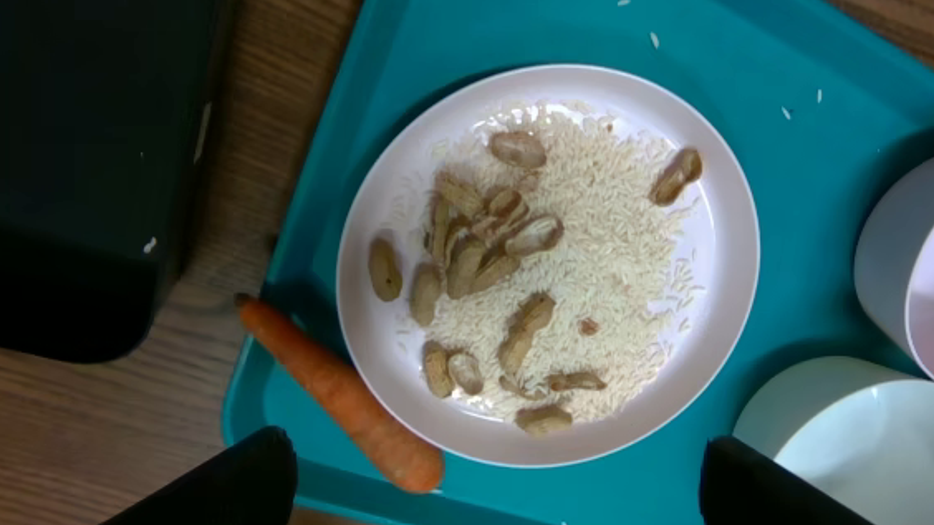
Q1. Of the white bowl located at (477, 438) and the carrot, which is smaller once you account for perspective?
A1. the carrot

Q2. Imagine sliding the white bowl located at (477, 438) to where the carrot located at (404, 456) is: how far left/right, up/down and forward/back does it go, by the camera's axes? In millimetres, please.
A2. left: 32 mm, down: 3 mm, back: 17 mm

